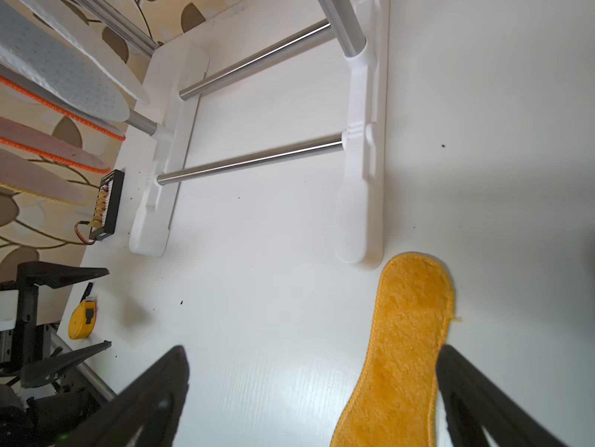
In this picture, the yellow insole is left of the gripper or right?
right
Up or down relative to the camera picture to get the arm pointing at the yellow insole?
down
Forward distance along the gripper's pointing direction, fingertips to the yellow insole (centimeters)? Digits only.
5.2
